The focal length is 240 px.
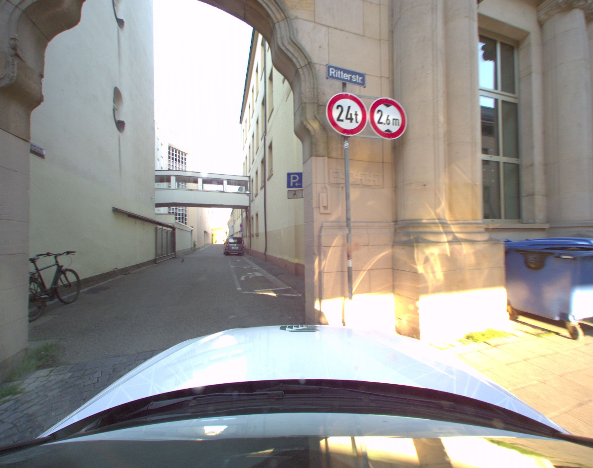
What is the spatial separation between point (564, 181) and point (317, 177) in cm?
499

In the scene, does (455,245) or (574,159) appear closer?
(455,245)

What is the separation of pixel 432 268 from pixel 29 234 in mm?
4937

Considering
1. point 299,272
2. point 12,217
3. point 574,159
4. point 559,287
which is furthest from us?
point 299,272

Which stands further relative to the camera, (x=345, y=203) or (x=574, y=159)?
(x=574, y=159)

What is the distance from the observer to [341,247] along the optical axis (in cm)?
339

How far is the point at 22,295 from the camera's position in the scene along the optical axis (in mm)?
2566

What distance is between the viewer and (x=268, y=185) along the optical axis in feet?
43.8

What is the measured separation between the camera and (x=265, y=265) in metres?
11.6

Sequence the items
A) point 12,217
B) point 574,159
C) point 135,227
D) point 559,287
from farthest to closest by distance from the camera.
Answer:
point 135,227 → point 574,159 → point 559,287 → point 12,217

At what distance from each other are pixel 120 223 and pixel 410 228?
946cm

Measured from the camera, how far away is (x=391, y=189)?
380 centimetres

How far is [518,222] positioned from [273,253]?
9.56m

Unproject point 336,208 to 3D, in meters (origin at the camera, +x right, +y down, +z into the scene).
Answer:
(0.59, -0.37, 3.49)

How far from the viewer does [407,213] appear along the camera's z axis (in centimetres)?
348

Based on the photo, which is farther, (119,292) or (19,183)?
(119,292)

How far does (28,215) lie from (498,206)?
7.47 m

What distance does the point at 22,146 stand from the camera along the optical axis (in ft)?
8.52

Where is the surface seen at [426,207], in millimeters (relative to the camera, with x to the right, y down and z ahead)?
(1844, -366, 3386)

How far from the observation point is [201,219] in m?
45.4

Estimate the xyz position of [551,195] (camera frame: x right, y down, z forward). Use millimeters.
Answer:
(5023, -757, 4722)

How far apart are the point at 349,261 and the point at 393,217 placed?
119cm

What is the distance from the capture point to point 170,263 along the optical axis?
12.7 meters
